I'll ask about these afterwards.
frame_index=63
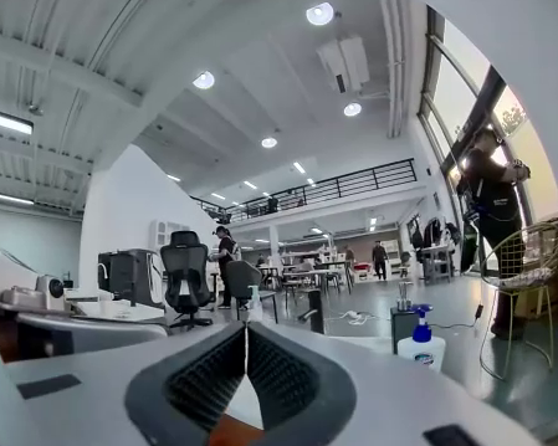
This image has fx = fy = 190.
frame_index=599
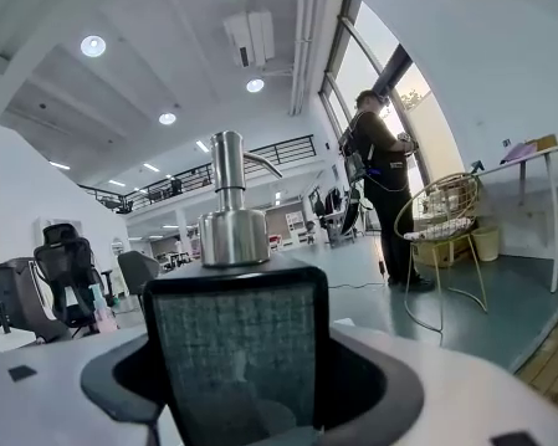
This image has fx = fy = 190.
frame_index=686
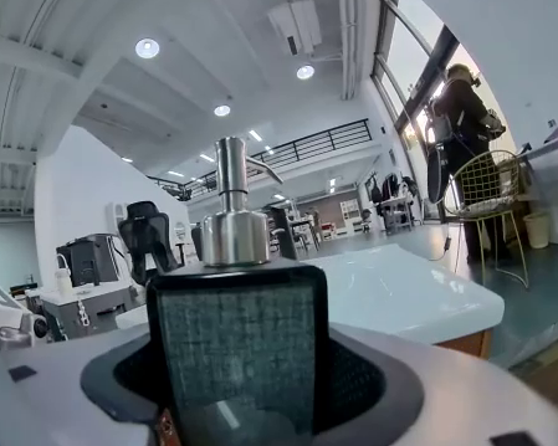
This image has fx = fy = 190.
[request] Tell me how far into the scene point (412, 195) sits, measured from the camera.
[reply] As far as I can tell, point (412, 195) is 3.98 m from the camera.
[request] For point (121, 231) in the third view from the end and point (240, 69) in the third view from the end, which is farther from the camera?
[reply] In terms of distance to the camera, between point (121, 231) in the third view from the end and point (240, 69) in the third view from the end the larger belongs to point (240, 69) in the third view from the end.
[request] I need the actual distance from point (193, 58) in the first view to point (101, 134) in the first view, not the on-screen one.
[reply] The distance from point (193, 58) in the first view to point (101, 134) in the first view is 1.82 m.
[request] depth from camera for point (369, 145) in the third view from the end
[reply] Relative to the camera, point (369, 145) in the third view from the end sits at a depth of 5.98 m.
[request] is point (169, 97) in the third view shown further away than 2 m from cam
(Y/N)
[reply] Y
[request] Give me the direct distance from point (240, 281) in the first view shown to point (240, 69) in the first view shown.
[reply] The actual distance between point (240, 281) in the first view shown and point (240, 69) in the first view shown is close to 5.10 m.
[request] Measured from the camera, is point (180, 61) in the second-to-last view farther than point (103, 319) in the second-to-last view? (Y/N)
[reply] Y
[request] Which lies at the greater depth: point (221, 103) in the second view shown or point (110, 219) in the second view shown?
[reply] Of the two, point (221, 103) in the second view shown and point (110, 219) in the second view shown, the farther is point (221, 103) in the second view shown.
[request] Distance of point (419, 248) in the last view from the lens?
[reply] From the lens, point (419, 248) in the last view is about 2.13 m away.
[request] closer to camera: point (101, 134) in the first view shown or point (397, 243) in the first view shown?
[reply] In the comparison between point (101, 134) in the first view shown and point (397, 243) in the first view shown, the closer to the camera is point (101, 134) in the first view shown.
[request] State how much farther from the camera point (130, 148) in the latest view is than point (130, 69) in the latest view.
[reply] The depth of point (130, 148) in the latest view exceeds that of point (130, 69) in the latest view by 2.60 m.
